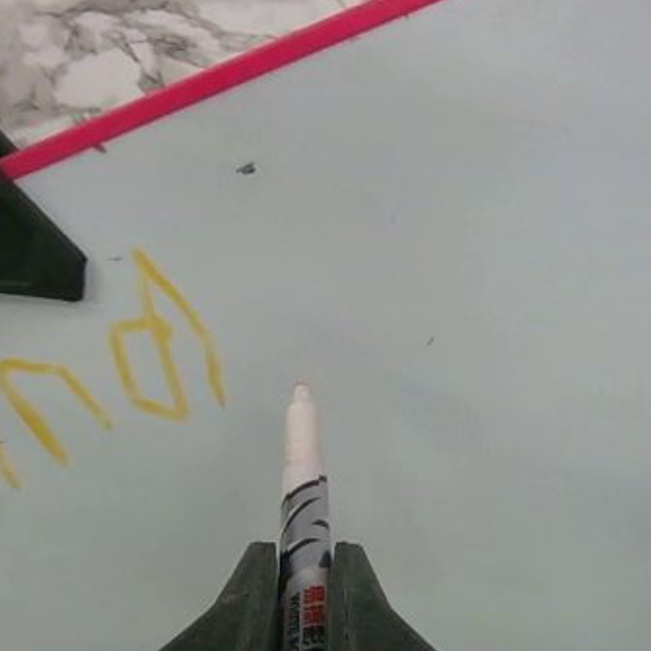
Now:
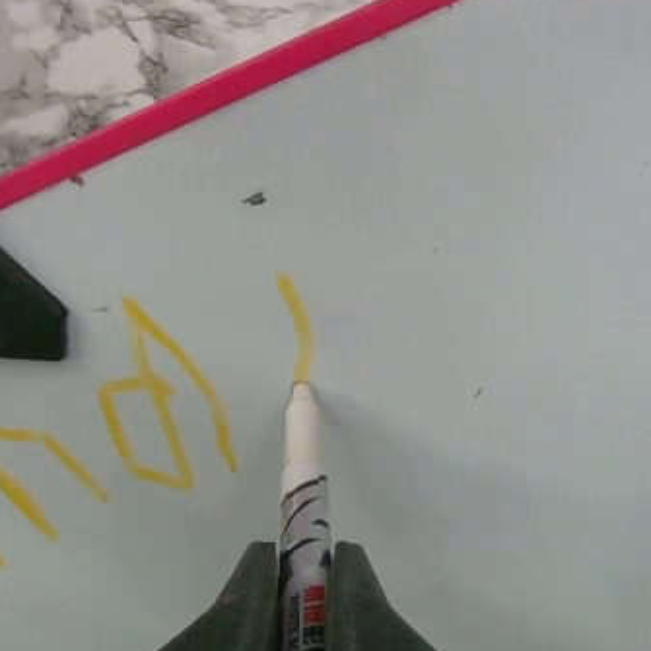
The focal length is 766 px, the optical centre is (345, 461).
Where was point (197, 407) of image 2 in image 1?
[192, 345]
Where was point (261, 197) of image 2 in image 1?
[251, 167]
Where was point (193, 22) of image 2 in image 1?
[189, 45]
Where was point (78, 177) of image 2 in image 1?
[101, 146]
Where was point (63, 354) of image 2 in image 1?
[81, 296]
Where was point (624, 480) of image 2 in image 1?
[553, 420]
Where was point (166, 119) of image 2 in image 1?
[175, 100]
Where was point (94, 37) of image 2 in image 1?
[99, 57]
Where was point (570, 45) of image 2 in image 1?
[498, 50]
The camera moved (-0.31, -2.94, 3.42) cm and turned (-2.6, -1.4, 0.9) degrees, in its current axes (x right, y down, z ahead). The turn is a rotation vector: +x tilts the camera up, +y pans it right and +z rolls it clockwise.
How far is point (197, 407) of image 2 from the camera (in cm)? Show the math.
Same point in image 1: (192, 345)
Lens distortion: small
Without the rotation = (192, 345) rotated by (2.6, 1.4, -0.9) degrees = (208, 312)
Disparity in y = 312 - 407 = -95 px
Pixels from centre = 312 - 461 = -149 px
Depth = (focal length * move down - pixels from centre * move ahead) / disparity = (766 * (-2.94) - (-149) * 3.42) / (-95) = (-2252.04 - (-509.58)) / (-95) = -1742.46 / (-95) = 18.3 cm
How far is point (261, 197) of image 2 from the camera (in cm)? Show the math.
Same point in image 1: (251, 167)
Lens distortion: small
Without the rotation = (251, 167) rotated by (2.6, 1.4, -0.9) degrees = (263, 129)
Disparity in y = 129 - 197 = -68 px
Pixels from centre = 129 - 461 = -332 px
Depth = (focal length * move down - pixels from centre * move ahead) / disparity = (766 * (-2.94) - (-332) * 3.42) / (-68) = (-2252.04 - (-1135.44)) / (-68) = -1116.6 / (-68) = 16.4 cm
